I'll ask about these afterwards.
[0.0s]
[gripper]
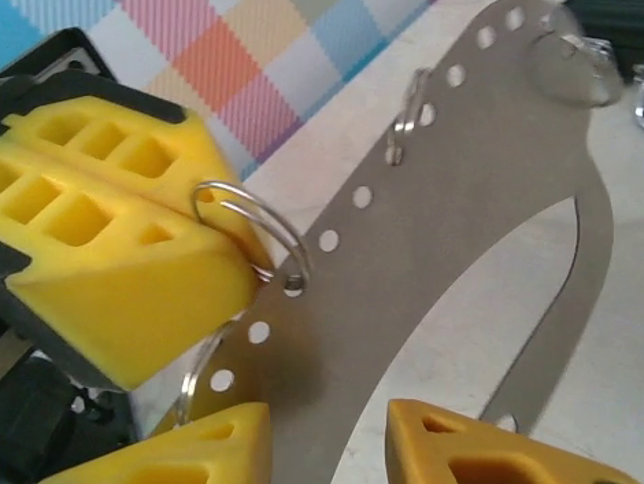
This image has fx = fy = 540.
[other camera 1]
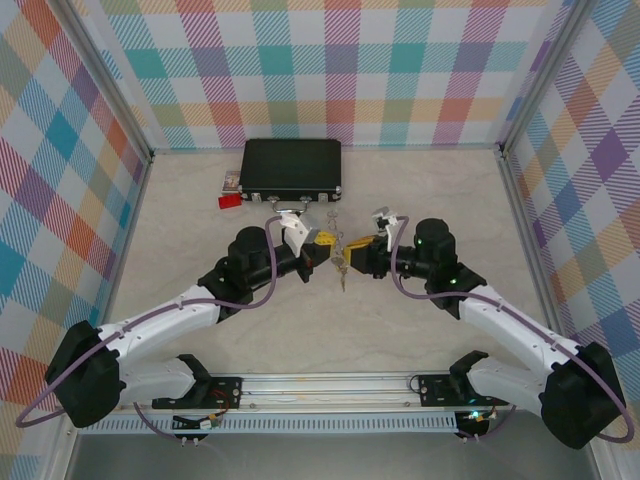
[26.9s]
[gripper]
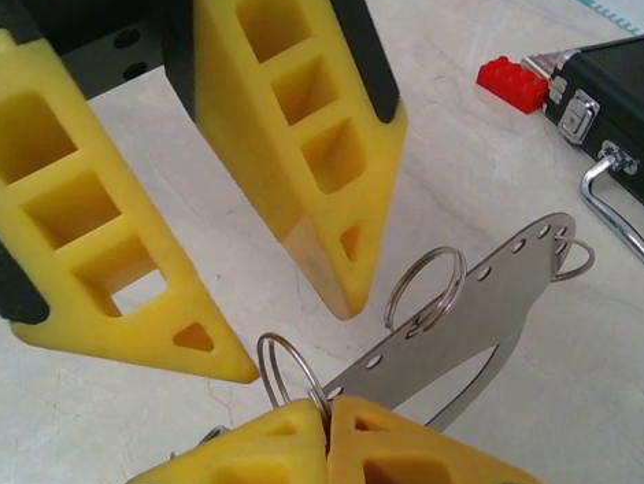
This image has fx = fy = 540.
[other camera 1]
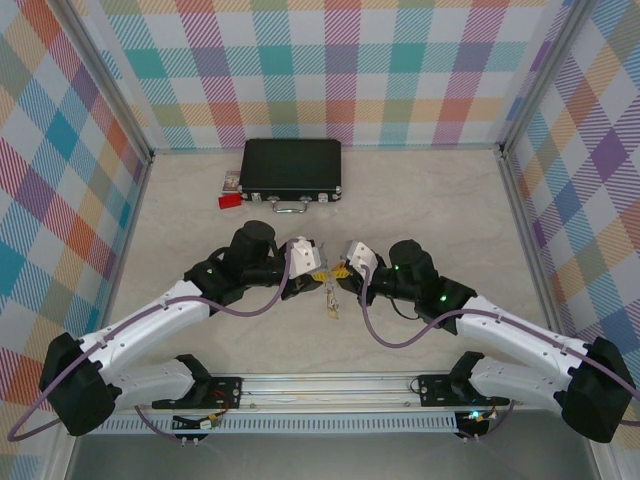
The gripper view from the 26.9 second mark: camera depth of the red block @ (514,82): 19.5 inches
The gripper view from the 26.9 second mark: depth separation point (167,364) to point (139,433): 8.0 inches
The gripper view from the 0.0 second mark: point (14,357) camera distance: 5.8 inches
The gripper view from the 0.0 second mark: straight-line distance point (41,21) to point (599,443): 25.8 inches
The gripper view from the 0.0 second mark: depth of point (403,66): 26.0 inches
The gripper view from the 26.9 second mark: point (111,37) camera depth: 4.5 inches
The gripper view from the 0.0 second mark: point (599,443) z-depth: 11.0 inches
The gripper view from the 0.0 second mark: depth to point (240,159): 29.9 inches
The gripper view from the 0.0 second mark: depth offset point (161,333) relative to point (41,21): -19.4 inches
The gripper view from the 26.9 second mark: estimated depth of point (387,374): 4.6 inches
